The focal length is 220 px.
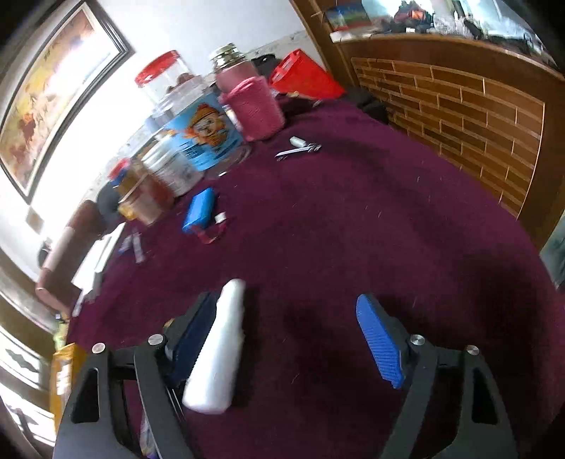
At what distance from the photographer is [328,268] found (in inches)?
6.16

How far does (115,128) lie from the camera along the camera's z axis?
1121 millimetres

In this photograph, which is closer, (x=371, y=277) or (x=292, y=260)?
(x=371, y=277)

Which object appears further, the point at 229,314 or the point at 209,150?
the point at 209,150

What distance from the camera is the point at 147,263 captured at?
0.288 metres

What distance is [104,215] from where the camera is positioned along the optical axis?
4.153 feet

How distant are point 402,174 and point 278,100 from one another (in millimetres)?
368

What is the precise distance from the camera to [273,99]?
0.313 metres

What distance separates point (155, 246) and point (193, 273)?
13.8 cm

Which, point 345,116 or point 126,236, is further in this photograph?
point 126,236

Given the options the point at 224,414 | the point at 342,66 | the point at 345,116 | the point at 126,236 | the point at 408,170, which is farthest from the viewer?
the point at 342,66

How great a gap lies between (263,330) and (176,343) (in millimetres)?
89

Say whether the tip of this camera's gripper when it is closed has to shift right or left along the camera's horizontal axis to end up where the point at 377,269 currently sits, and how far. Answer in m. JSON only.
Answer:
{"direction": "right", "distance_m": 0.062}

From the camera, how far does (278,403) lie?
110mm

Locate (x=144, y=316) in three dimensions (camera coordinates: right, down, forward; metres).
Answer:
(-0.174, 0.097, 0.218)

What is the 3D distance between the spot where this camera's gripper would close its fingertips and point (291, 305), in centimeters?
2.5

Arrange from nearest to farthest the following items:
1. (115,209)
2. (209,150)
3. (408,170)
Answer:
1. (408,170)
2. (209,150)
3. (115,209)

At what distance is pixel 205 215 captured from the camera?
261 mm

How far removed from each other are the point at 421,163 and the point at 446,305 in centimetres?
12.6

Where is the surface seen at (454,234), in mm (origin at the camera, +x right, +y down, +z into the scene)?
(119, -3, 117)

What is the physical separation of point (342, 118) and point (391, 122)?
84.1cm

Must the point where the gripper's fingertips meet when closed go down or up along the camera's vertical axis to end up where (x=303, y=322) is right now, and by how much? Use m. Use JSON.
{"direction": "down", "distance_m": 0.020}

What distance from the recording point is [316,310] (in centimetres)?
14.1

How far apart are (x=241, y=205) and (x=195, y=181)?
6.80 inches

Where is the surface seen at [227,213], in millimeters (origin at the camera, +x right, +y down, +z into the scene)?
(-70, -32, 260)

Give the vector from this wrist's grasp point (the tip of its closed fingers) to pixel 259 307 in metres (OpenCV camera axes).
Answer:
(-0.020, 0.016, 0.033)

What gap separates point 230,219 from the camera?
249mm
